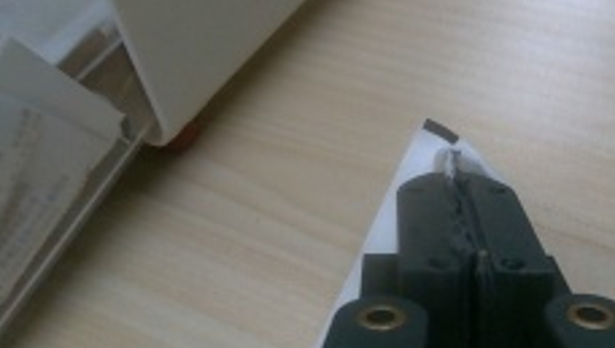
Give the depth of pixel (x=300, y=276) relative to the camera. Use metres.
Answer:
Somewhere near 0.153 m.
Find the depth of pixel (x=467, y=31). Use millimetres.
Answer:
210 mm, roughly.
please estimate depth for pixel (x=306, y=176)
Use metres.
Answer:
Approximately 0.174 m.
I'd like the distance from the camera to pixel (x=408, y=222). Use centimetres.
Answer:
Pixel (x=408, y=222) sits about 9.1 cm away.
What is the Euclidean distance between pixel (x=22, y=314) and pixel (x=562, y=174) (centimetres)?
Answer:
14.8 cm or so.
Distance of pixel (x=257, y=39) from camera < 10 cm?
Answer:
no
